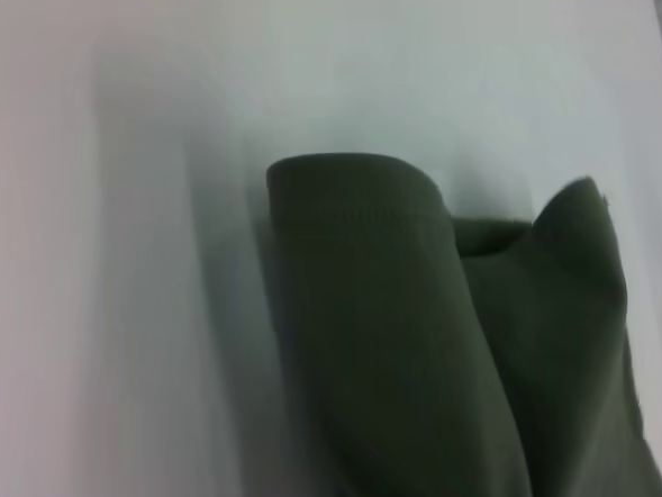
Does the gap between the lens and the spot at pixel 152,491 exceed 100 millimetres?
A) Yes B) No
A
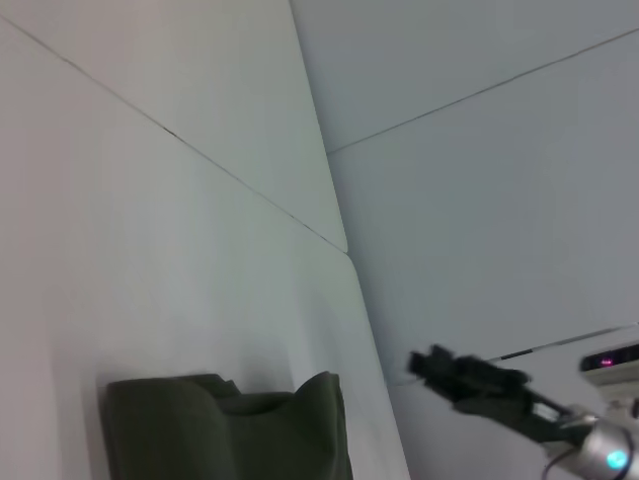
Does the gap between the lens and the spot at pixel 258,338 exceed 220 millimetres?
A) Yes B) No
A
